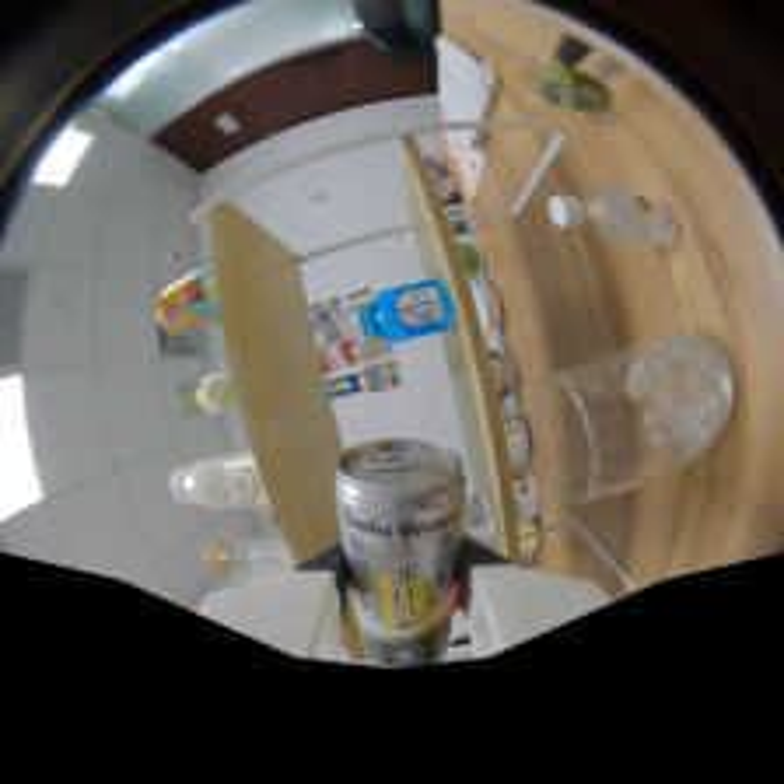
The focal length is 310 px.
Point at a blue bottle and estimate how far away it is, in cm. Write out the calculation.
Pixel: (418, 309)
Edges: (400, 287), (412, 335)
Size in the image = √((412 - 400)² + (335 - 287)²) = 49 px
Real size ≈ 3.5 cm
Depth = focal length × real size / size in the image = 310 × 3.5 / 49 = 22.1 cm
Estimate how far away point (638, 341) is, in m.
0.194
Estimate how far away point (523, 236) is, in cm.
36.6
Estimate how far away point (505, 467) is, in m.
0.194
